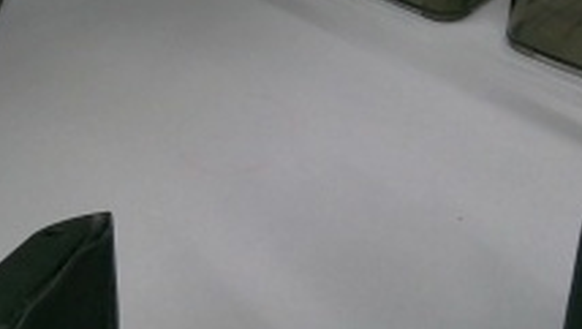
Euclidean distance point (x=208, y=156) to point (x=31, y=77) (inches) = 3.6
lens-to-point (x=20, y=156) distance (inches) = 7.9
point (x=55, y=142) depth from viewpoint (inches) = 8.0
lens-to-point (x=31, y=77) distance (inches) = 9.2
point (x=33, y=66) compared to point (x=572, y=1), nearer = point (x=572, y=1)
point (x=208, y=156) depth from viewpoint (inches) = 7.5
